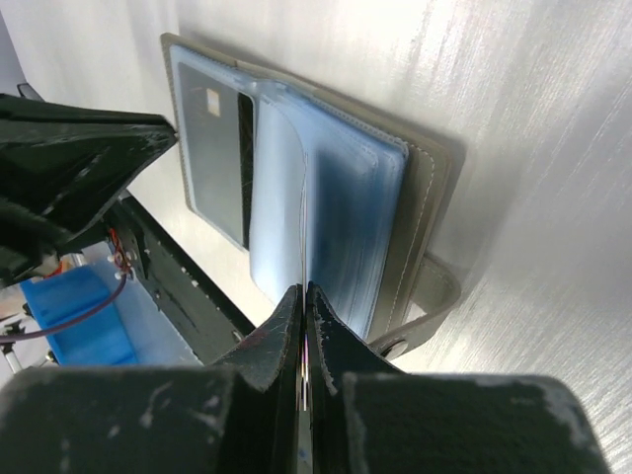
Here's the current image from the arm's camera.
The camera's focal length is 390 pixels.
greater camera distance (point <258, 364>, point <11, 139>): point <11, 139>
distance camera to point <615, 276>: 0.094 m
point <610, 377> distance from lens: 0.105 m
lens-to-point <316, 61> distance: 0.137 m
